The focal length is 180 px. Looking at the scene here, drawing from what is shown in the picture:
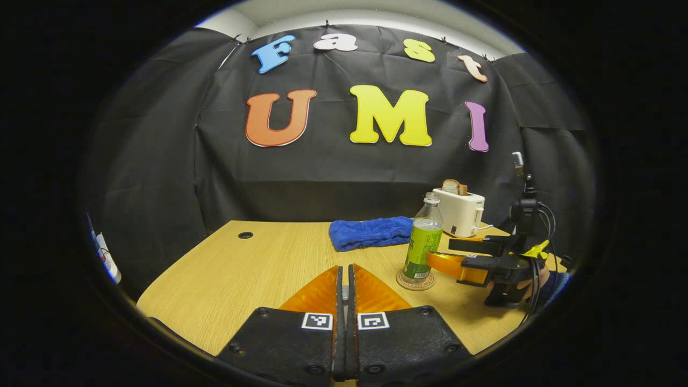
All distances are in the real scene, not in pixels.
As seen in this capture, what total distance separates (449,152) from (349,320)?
29.95 inches

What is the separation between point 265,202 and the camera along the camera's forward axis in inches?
24.94

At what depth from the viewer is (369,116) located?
23.57 inches

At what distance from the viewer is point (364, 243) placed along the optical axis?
450mm

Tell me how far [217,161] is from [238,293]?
61.1cm

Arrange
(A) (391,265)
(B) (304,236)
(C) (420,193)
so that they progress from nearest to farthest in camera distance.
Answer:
1. (A) (391,265)
2. (B) (304,236)
3. (C) (420,193)

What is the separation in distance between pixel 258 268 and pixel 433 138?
0.789 metres

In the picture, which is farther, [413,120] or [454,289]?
[413,120]

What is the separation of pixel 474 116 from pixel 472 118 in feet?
0.075

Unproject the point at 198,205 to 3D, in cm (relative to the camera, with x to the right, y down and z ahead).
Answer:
(-65.1, 3.4, 57.1)

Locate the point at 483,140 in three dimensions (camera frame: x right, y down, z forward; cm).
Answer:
(65.5, -30.6, 55.5)

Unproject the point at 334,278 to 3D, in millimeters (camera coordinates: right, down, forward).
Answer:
(-7, 71, 120)

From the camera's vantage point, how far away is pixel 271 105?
58.1 cm

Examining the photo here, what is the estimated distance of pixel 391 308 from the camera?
0.254ft

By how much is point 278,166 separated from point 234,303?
0.540 m

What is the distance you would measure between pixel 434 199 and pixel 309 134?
1.732 ft

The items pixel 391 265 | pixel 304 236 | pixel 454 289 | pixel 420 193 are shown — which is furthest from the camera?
pixel 420 193

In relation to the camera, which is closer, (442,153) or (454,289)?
(454,289)

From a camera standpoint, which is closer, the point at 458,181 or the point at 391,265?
the point at 391,265

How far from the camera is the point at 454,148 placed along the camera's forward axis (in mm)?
601

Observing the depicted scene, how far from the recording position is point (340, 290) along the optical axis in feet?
0.335

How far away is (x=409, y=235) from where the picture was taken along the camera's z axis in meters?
0.480

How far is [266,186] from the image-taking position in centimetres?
61.9
